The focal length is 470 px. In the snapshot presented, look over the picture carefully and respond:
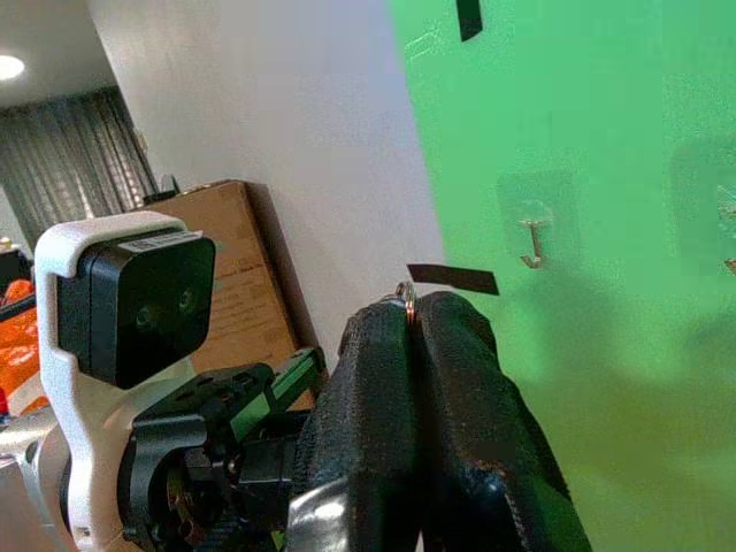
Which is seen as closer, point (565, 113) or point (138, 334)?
point (138, 334)

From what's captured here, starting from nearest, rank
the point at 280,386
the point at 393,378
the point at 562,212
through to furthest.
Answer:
the point at 393,378 < the point at 280,386 < the point at 562,212

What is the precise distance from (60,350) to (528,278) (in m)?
0.235

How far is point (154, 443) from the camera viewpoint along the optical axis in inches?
5.06

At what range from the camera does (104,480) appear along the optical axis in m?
0.135

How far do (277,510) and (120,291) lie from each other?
73mm

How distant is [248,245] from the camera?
778mm

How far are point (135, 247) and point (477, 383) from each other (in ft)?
0.338

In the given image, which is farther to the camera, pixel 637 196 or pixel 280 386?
pixel 637 196

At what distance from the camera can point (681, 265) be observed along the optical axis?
196 mm

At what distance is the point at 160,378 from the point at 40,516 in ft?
0.190

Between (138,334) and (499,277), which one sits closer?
(138,334)

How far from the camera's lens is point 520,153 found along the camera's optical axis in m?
0.252

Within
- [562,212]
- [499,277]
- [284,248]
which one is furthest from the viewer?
[284,248]

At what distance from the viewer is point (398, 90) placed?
1.112 feet

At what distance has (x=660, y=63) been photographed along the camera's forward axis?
178 mm

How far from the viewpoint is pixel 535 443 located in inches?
2.43

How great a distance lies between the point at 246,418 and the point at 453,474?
0.096m

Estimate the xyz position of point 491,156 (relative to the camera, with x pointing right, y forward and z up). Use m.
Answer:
(0.073, 0.273, 0.066)

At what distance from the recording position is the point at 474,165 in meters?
0.289

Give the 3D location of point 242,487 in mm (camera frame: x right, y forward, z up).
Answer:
(-34, 127, -60)

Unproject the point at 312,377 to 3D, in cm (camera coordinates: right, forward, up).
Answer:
(-2.2, 18.8, -4.4)

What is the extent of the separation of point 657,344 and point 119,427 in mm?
225
